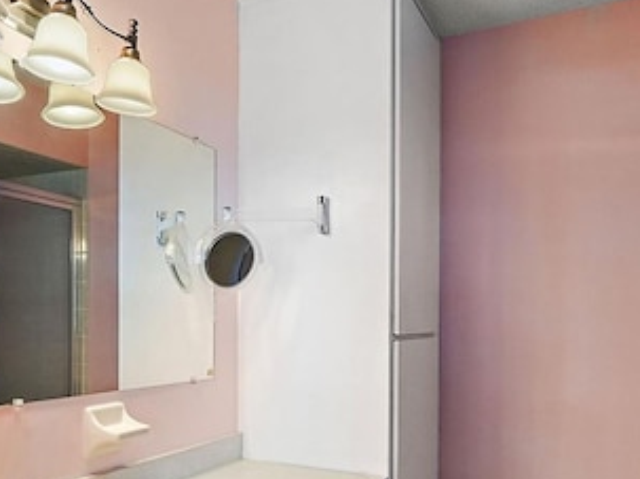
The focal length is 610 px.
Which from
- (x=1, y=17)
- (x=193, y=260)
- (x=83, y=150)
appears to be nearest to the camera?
(x=1, y=17)

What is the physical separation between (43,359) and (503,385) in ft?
5.61

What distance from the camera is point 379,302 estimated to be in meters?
1.95

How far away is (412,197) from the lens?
7.01 feet

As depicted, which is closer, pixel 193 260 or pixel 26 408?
pixel 26 408

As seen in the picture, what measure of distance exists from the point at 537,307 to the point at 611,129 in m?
0.71

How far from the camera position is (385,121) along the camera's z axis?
199 centimetres

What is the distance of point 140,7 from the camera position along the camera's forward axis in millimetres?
1831

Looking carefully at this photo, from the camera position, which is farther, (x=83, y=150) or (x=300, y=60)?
(x=300, y=60)

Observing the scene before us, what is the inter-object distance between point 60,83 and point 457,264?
163 centimetres

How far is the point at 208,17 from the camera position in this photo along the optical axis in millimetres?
2133

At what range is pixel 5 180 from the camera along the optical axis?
138 cm

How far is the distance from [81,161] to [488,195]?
1.59 meters

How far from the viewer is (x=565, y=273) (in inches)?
93.0

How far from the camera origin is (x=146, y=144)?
180 centimetres

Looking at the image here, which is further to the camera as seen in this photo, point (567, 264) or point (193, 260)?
point (567, 264)

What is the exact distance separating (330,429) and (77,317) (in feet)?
2.90

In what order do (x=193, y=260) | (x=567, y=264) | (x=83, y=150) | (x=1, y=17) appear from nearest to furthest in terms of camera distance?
(x=1, y=17) < (x=83, y=150) < (x=193, y=260) < (x=567, y=264)

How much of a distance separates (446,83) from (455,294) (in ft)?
2.88

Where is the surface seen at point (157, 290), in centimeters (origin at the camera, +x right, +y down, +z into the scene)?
(-49, 16, 182)

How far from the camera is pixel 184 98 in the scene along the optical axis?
199 centimetres

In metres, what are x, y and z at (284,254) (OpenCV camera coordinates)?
(-0.12, 0.06, 2.10)

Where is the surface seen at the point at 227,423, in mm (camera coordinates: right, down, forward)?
(-321, 638, 2057)
